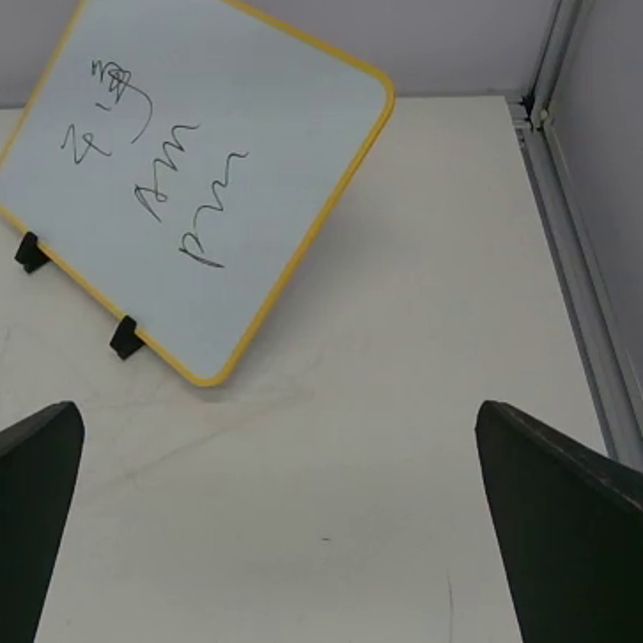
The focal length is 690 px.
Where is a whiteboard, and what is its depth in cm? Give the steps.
Position in the image: (192, 137)
Opposite edges: (89, 291), (261, 12)
Span in pixels = sqrt((261 - 89)^2 + (291 - 12)^2) = 328 px
Actual span ≈ 27.7 cm
Distance from the camera = focal length * actual span / span in pixels = 690 * 27.7 / 328 = 58.3 cm
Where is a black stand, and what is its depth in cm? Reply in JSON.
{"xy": [29, 255], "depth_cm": 65.1}
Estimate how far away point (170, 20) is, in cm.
60.4
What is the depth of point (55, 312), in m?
0.634
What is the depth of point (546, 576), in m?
0.114
